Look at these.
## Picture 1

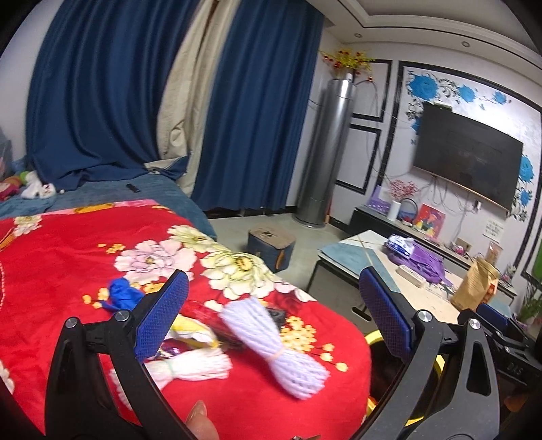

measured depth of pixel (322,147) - 2.20m.
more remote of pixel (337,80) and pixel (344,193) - Pixel (344,193).
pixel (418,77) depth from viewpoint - 1.50m.
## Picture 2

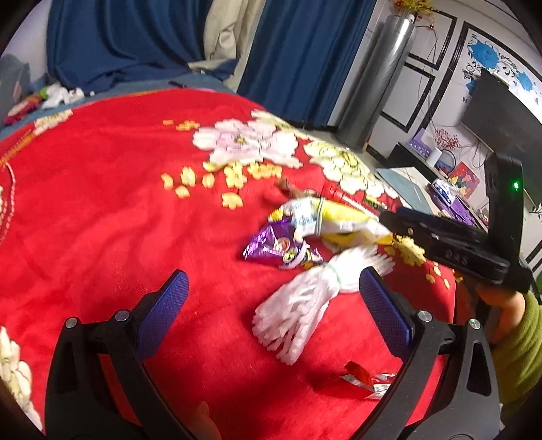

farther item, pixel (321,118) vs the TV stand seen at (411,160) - Pixel (321,118).
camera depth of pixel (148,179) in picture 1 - 1.14m.
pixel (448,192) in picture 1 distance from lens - 1.51m.
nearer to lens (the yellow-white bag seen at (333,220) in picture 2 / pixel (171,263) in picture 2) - Pixel (171,263) in picture 2.
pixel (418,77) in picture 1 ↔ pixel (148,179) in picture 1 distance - 2.82m.
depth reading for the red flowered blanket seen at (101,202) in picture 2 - 0.14m.
